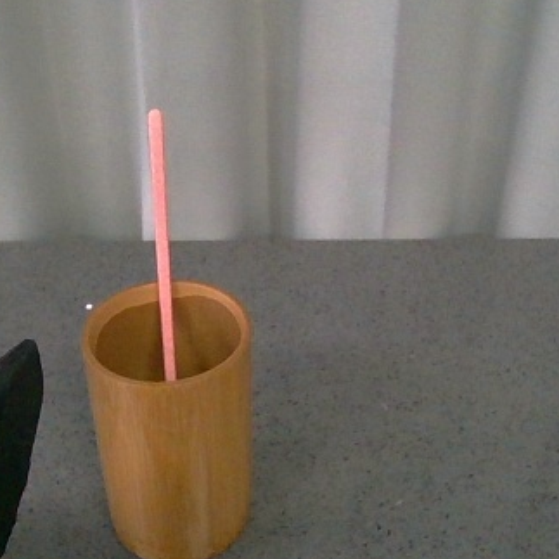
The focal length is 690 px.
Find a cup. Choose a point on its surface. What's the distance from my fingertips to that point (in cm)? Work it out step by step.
Where the fingertips would meet: pixel (309, 361), depth ≈ 10.0 cm
Cup: pixel (172, 438), depth ≈ 32.2 cm
Forward = object depth − fingertip depth = 32.2 − 10.0 = 22.2 cm
Right of the fingertips ≈ -4.7 cm
Down from the fingertips ≈ 8.6 cm
Total distance = √(forward² + right² + down²) = √(22.2² + (-4.7)² + 8.6²) = 24.3 cm
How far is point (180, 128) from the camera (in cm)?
59.2
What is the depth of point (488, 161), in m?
0.639
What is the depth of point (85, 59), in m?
0.602
